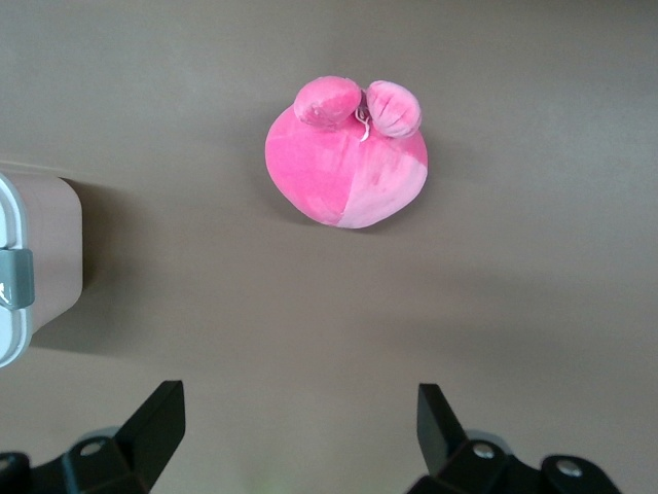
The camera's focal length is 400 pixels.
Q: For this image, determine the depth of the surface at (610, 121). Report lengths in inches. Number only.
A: 19.7
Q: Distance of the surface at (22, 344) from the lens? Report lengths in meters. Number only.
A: 0.443
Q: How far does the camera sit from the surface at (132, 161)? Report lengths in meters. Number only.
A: 0.536
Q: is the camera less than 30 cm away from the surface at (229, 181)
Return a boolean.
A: False
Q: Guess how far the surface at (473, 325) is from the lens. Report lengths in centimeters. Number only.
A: 56.6
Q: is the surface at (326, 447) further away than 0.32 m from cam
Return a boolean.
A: True
